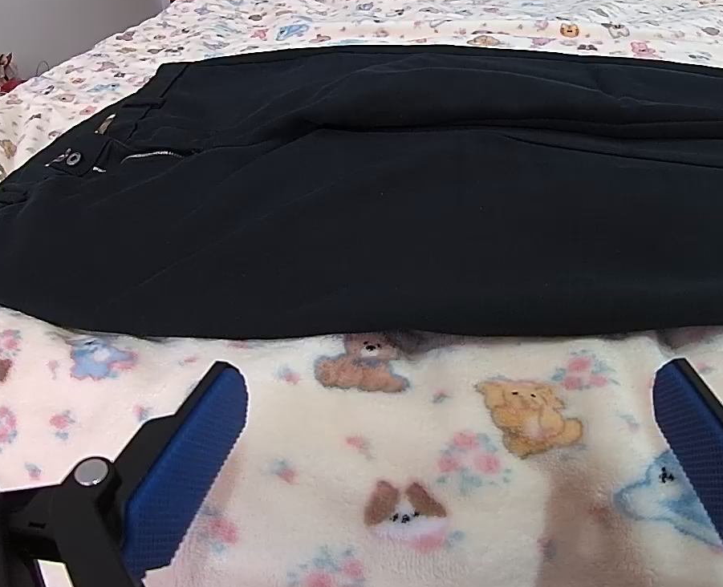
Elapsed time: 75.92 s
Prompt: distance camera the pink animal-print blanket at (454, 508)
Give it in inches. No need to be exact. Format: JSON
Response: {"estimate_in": 5}

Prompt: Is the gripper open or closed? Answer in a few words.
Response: It is open.

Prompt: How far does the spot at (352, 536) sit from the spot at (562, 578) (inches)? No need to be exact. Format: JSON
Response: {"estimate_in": 2}

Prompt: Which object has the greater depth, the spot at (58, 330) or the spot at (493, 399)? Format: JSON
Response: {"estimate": "spot at (58, 330)"}

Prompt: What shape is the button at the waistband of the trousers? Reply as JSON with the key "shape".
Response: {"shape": "round"}

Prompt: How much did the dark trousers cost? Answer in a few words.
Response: Can't tell from the photo.

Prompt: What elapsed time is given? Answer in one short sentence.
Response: The elapsed time is 75.92 s.

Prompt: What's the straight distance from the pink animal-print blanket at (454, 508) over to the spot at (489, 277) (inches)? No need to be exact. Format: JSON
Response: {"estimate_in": 4}

